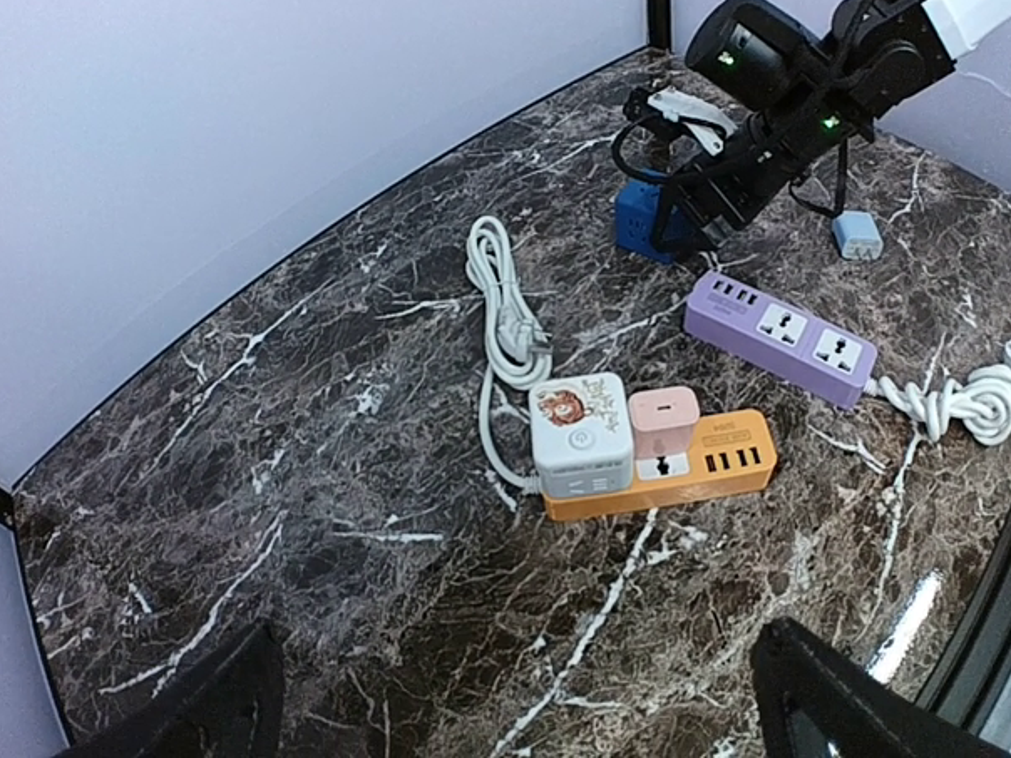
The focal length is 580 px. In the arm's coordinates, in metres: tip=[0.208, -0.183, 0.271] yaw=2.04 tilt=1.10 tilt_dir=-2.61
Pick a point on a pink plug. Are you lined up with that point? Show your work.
Pink plug: at (665, 415)
Going straight down, the gripper lands at: (580, 724)
Offset right in the picture ≈ 0.064 m
Offset up in the picture ≈ 0.168 m
Picture right, in the arm's axes = (cos(yaw), sin(yaw)) = (cos(2.04), sin(2.04)) = (-0.452, 0.892)
Picture up, in the arm's axes = (-sin(yaw), cos(yaw)) = (-0.892, -0.452)
Move = offset right × picture right + offset up × picture up = 0.064 × (-0.452, 0.892) + 0.168 × (-0.892, -0.452) = (-0.179, -0.019) m
New position = tip + move = (0.208, -0.183) + (-0.179, -0.019) = (0.029, -0.202) m
Distance to move = √((-0.179)² + (-0.019)²) = 0.180 m
Lined up (within 0.02 m)? 0.180 ≥ 0.02, so no
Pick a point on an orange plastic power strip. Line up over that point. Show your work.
Orange plastic power strip: at (732, 452)
Going straight down, the gripper lands at: (580, 724)
Offset right in the picture ≈ 0.112 m
Offset up in the picture ≈ 0.161 m
Picture right, in the arm's axes = (cos(yaw), sin(yaw)) = (cos(2.04), sin(2.04)) = (-0.452, 0.892)
Picture up, in the arm's axes = (-sin(yaw), cos(yaw)) = (-0.892, -0.452)
Move = offset right × picture right + offset up × picture up = 0.112 × (-0.452, 0.892) + 0.161 × (-0.892, -0.452) = (-0.194, 0.027) m
New position = tip + move = (0.208, -0.183) + (-0.194, 0.027) = (0.014, -0.156) m
Distance to move = √((-0.194)² + 0.027²) = 0.196 m
Lined up before the move (within 0.02 m)? 0.196 ≥ 0.02, so no
